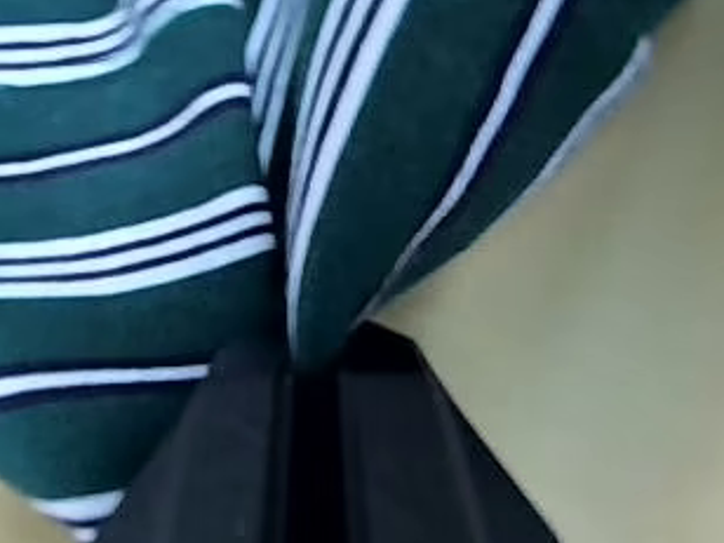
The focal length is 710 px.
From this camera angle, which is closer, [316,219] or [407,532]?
[407,532]

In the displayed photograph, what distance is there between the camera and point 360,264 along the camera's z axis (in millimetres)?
89

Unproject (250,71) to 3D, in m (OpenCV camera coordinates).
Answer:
(-0.018, -0.031, 0.112)

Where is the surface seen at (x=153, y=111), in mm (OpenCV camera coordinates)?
(-33, -25, 111)

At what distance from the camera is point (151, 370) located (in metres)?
0.094

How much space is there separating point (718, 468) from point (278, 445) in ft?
0.306

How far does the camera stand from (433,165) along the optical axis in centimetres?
9.4

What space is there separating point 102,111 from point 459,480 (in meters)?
0.083

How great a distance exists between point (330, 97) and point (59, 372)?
5.2 centimetres

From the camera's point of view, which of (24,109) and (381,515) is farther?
(24,109)

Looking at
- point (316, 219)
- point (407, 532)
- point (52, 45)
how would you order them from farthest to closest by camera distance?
1. point (52, 45)
2. point (316, 219)
3. point (407, 532)

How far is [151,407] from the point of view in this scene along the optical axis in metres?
0.092

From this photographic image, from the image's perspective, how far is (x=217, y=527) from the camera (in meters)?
0.059

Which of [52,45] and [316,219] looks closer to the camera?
[316,219]

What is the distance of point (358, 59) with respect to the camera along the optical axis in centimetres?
9.4

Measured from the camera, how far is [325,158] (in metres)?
0.091

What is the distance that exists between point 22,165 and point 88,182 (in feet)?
0.040

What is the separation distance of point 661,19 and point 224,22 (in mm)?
81

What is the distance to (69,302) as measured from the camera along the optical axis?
3.83 inches

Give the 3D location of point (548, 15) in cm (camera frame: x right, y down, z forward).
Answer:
(2.4, -3.4, 10.1)

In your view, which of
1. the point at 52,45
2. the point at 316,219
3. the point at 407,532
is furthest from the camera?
the point at 52,45

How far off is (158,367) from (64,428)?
15mm

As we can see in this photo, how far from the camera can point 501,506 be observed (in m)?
0.064
